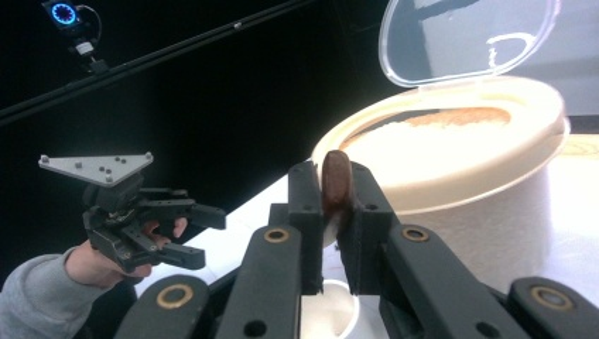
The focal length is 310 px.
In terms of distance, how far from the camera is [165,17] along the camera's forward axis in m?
1.078

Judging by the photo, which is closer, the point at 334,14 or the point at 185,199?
the point at 185,199

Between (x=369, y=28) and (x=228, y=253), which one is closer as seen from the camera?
(x=228, y=253)

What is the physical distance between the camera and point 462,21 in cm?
28.0

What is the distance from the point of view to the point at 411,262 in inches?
2.44

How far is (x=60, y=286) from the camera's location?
35.1 centimetres

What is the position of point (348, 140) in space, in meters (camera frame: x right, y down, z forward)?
(0.052, -0.030, 0.322)

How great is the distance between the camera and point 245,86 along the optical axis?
4.197ft

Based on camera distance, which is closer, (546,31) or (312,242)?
(312,242)

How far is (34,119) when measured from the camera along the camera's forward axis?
0.907 meters

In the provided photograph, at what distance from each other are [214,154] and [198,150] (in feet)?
0.217

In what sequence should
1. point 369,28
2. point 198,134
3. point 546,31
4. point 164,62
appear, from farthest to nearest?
1. point 369,28
2. point 198,134
3. point 164,62
4. point 546,31

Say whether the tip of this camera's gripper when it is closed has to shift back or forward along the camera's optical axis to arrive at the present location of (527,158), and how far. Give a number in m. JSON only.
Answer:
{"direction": "forward", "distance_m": 0.072}

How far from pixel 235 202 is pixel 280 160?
286 millimetres

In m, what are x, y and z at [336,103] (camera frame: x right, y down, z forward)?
(0.196, -0.336, 1.582)

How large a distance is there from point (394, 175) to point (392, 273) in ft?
0.447

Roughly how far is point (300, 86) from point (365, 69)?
348 millimetres

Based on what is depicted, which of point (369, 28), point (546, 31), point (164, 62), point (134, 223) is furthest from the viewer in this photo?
point (369, 28)

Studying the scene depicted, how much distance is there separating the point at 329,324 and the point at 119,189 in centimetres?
24.3

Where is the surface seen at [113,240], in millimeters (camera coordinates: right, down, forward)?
(-174, 68, 287)

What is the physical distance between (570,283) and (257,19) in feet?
4.250

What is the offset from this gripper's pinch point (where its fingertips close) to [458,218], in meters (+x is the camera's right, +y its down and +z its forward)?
(0.097, 0.026, 0.091)

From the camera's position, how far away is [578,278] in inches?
9.73

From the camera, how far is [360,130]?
1.102 feet

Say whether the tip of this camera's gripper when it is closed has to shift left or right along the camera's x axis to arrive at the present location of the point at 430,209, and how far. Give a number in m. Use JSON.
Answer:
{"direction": "right", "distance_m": 0.074}

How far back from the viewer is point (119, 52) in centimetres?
101.2

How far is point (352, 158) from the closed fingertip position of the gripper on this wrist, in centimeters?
17.5
